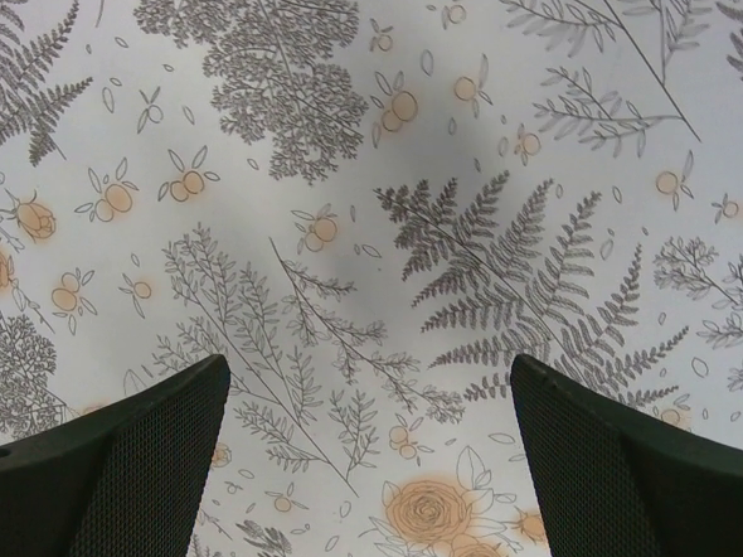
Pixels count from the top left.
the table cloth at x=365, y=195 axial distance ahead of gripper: 8.6 centimeters
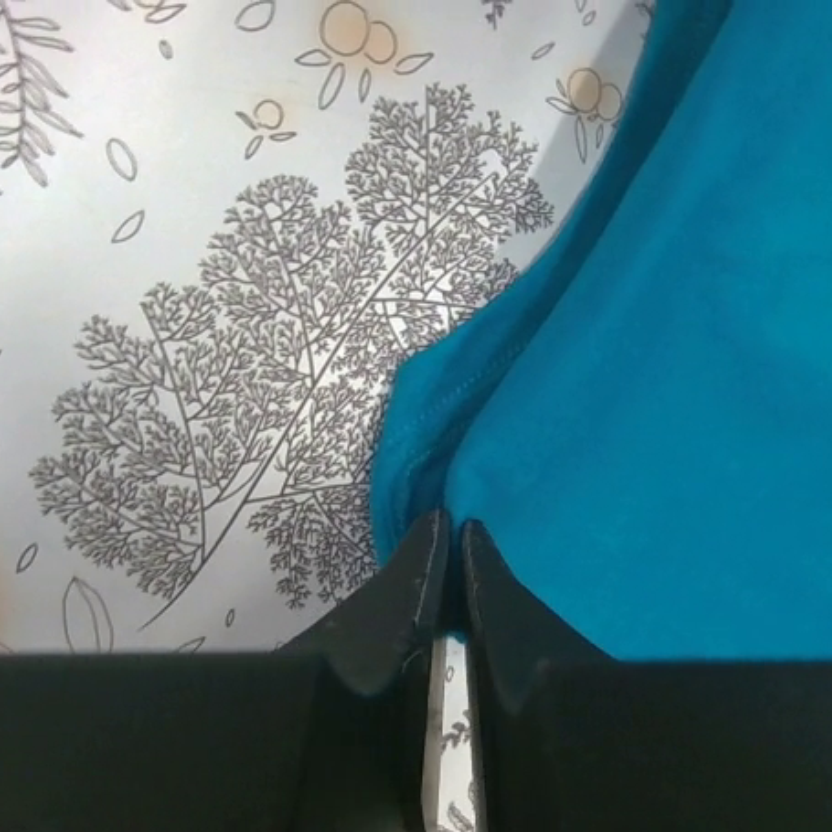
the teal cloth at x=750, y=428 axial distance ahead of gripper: 4.8 centimeters
